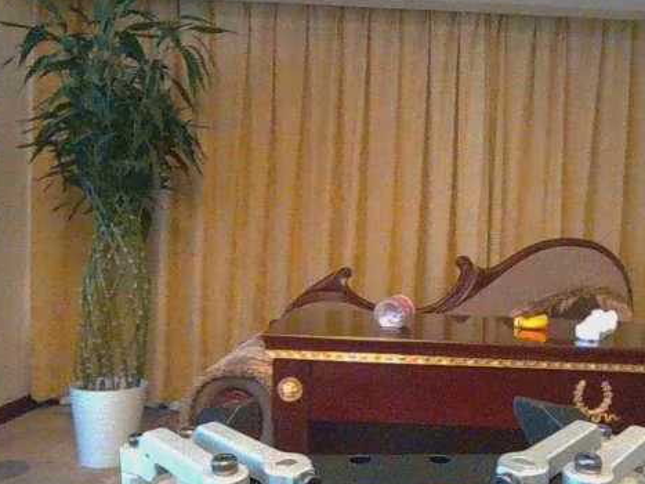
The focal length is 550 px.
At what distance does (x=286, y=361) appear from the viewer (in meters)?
0.97

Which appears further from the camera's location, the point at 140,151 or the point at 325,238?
the point at 325,238

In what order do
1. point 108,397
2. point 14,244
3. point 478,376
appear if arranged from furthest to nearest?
point 14,244
point 108,397
point 478,376

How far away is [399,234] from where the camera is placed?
3.10 metres

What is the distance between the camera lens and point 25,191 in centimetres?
316.8

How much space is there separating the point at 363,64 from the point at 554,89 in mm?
1103

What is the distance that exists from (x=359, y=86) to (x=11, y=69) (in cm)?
185.4

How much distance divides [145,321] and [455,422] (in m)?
1.93

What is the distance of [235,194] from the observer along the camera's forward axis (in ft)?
10.42

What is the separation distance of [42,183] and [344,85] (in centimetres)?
178.9

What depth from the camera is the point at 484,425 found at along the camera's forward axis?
3.093 ft

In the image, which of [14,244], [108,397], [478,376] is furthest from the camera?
[14,244]

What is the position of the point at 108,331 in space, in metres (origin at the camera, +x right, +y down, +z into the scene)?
(-0.997, 0.420, 2.592)

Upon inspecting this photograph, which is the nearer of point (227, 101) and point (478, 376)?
point (478, 376)

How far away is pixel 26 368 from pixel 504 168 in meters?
2.98

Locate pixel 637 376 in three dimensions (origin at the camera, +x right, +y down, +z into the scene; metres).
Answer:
(0.564, 0.240, 0.919)

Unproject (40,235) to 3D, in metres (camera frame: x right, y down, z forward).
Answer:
(-1.584, -0.030, 3.185)

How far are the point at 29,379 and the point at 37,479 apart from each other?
1.10 meters

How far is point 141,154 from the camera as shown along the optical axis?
2.48 metres

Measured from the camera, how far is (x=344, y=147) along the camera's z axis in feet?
10.30

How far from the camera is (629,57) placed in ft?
10.11

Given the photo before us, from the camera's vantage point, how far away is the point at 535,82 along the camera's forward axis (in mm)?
3121

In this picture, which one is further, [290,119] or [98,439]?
[290,119]
